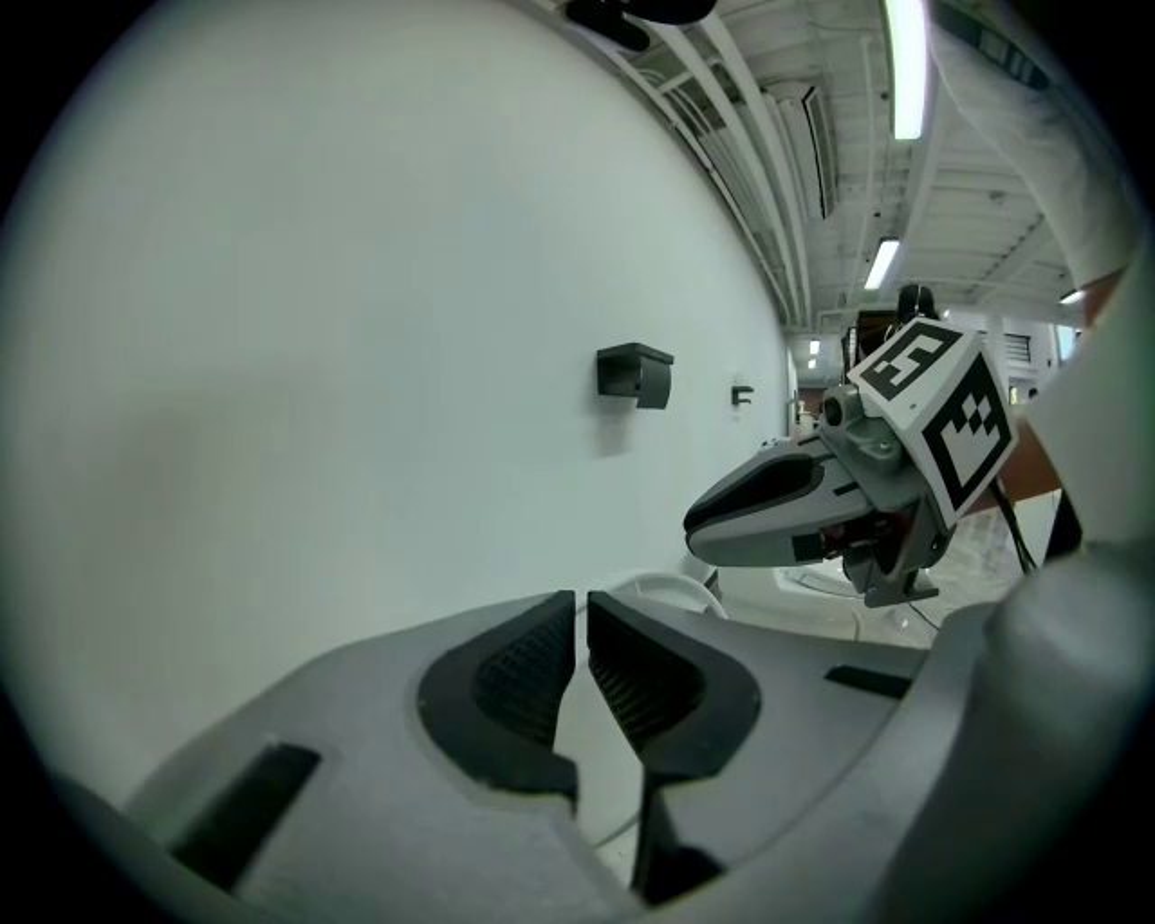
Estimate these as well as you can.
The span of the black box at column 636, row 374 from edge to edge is 10.9 cm.
